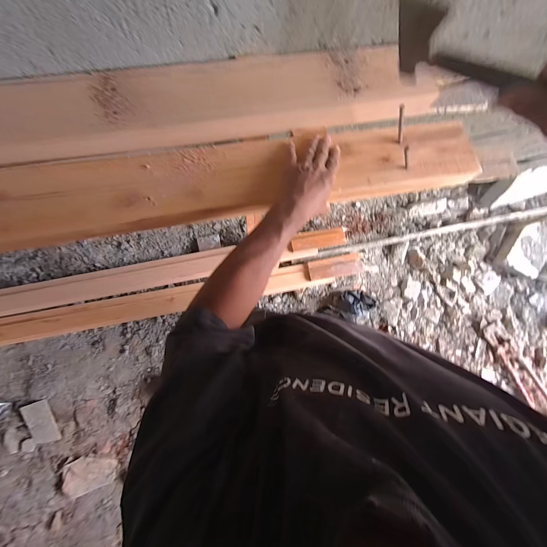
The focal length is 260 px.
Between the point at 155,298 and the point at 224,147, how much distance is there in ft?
3.255

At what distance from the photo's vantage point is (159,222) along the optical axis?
38.8cm

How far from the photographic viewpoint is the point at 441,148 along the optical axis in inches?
17.98

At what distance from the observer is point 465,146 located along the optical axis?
0.463 m

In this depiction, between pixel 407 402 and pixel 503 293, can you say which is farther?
pixel 503 293

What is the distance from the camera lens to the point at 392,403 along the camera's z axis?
220 millimetres

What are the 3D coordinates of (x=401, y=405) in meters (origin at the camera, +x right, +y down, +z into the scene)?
(0.106, 0.109, 0.212)

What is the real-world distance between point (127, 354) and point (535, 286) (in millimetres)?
2127

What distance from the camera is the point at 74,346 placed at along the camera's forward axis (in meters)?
1.186

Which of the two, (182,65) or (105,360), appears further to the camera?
(105,360)

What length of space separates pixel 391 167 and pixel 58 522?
1947mm

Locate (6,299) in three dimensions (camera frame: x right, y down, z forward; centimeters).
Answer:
(-118.8, 11.4, 114.1)

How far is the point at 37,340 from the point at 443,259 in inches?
80.64

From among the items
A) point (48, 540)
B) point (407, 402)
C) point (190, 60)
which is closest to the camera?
point (407, 402)

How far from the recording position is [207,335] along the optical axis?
28.9cm

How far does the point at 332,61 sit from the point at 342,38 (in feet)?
0.123

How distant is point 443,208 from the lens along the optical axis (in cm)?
137.5

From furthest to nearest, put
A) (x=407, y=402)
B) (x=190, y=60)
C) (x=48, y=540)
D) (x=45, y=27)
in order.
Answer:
1. (x=48, y=540)
2. (x=190, y=60)
3. (x=45, y=27)
4. (x=407, y=402)

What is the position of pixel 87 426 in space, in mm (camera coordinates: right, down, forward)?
(-870, 716, 1200)

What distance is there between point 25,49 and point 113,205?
0.774 ft

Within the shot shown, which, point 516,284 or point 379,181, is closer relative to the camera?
point 379,181

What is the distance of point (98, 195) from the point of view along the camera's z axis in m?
0.370

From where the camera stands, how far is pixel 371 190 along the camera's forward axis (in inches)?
16.86
